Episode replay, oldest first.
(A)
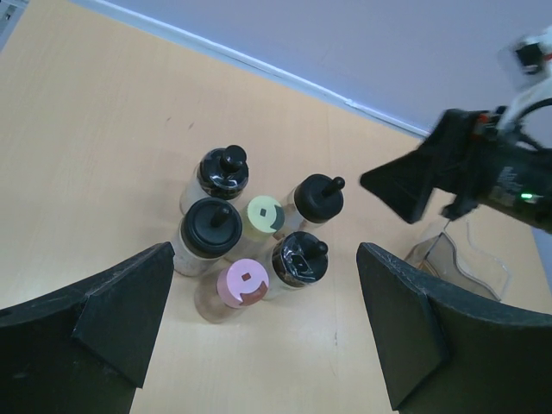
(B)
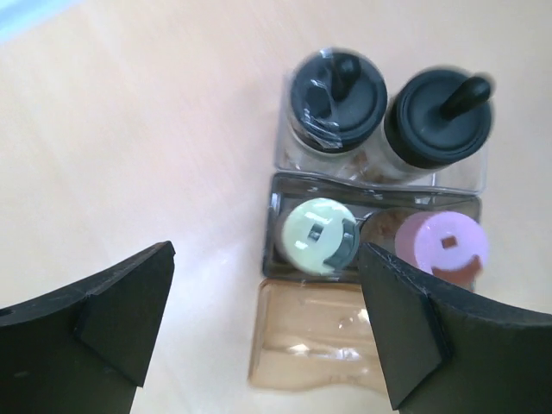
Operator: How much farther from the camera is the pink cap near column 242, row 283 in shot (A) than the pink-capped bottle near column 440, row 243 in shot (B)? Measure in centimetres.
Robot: 12.6 cm
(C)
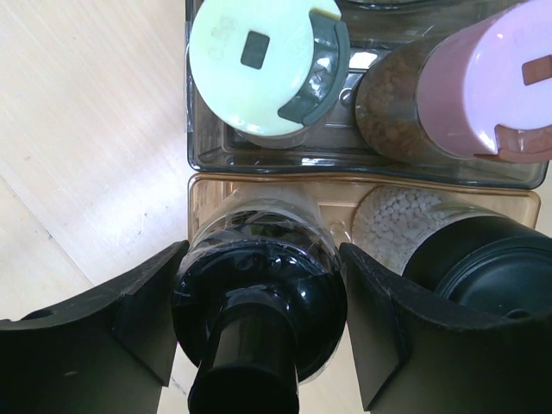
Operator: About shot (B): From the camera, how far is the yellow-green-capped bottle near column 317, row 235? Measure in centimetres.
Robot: about 21.6 cm
